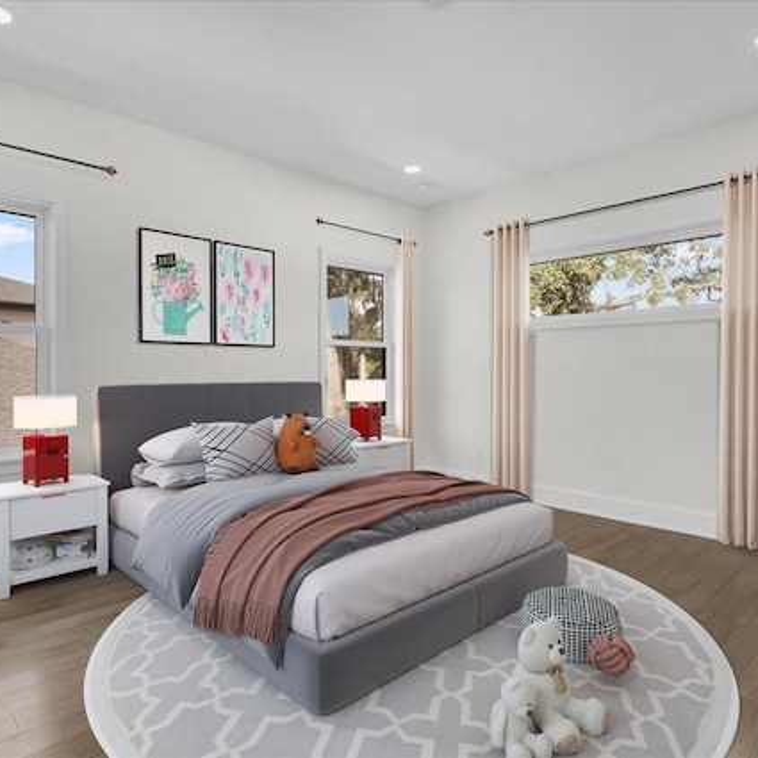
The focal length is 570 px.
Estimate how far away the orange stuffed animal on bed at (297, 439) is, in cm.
357.8
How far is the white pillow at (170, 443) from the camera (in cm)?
344.9
